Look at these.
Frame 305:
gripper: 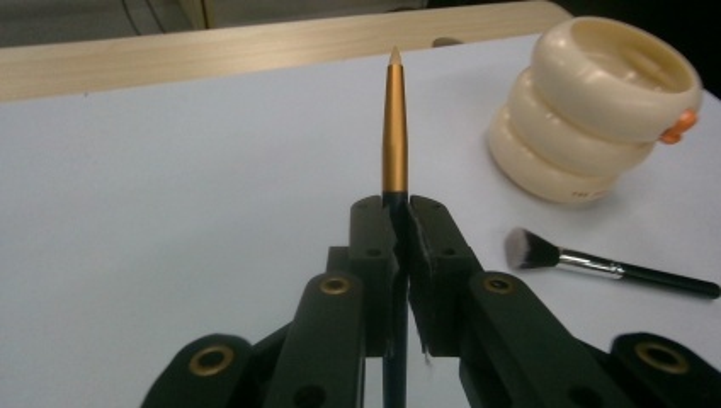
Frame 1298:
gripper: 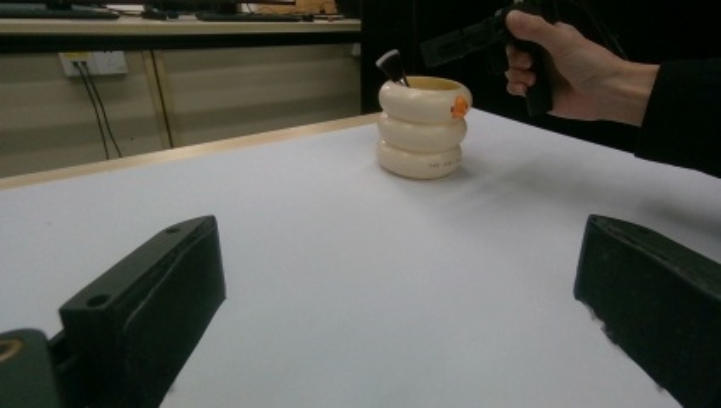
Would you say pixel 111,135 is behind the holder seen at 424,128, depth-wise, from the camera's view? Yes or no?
Yes.
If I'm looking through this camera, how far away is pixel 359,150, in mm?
About 493 mm.
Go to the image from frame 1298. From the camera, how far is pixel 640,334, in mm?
About 71 mm.
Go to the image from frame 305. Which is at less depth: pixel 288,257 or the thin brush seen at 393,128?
The thin brush seen at 393,128.
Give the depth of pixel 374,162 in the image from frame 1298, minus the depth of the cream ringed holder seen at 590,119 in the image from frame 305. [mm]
245 mm.
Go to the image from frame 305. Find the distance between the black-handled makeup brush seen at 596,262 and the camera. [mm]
About 238 mm.
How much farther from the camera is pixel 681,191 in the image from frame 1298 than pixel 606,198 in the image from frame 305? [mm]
130 mm.
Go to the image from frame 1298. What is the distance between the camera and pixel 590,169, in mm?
About 470 mm.
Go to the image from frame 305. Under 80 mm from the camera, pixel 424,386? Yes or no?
No.
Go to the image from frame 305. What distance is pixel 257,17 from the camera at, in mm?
About 1543 mm.
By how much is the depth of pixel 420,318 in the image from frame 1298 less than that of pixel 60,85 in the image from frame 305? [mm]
49 mm.
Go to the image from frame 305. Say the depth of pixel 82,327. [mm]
About 175 mm.
